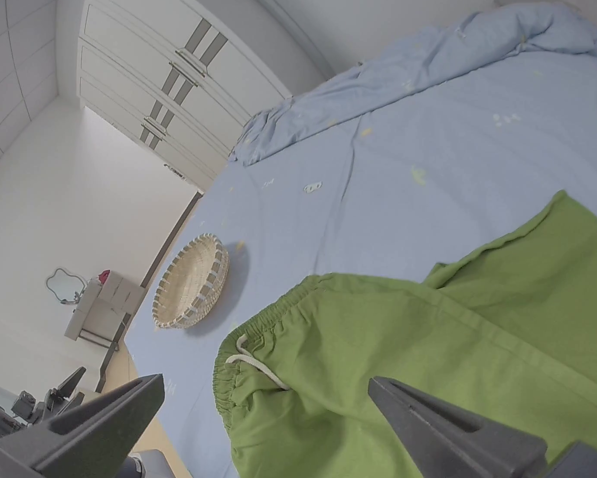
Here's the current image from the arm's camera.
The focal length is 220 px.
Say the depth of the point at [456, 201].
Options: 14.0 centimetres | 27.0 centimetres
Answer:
27.0 centimetres
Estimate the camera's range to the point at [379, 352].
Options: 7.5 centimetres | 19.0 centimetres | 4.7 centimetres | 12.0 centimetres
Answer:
19.0 centimetres
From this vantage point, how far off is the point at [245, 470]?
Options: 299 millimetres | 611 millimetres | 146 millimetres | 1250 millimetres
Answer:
146 millimetres
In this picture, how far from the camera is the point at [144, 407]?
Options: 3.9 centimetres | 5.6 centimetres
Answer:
5.6 centimetres
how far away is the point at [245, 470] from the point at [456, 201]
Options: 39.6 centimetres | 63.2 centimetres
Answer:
39.6 centimetres
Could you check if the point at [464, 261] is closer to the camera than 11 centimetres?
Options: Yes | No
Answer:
No
